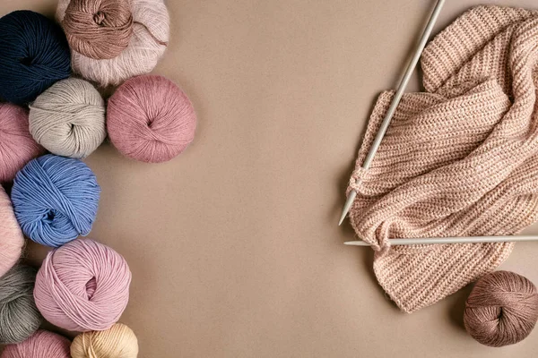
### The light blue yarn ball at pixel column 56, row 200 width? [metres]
approx. 0.086 metres

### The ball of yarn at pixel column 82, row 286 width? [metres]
approx. 0.093 metres

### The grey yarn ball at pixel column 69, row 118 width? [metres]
approx. 0.074 metres

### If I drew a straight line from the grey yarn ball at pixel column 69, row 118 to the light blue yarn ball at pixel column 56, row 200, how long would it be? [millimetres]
approx. 77 millimetres

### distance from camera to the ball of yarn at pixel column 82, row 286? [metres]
approx. 0.747 metres

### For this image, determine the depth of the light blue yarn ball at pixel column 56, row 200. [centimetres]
approx. 74.2 centimetres

